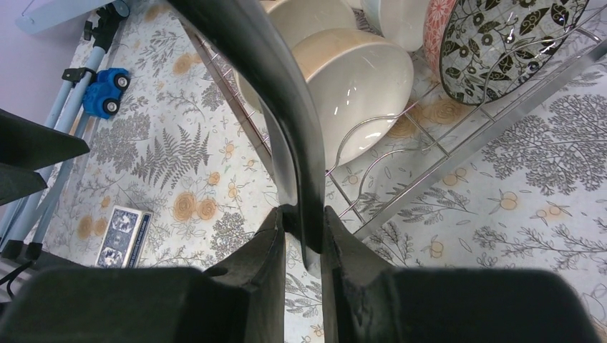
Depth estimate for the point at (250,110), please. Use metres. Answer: 0.398
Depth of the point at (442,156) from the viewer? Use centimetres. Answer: 28.0
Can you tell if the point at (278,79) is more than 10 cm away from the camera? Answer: No
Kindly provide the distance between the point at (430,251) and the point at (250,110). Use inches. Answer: 10.6
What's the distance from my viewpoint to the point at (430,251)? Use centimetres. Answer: 26.4
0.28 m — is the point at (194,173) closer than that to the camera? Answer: No
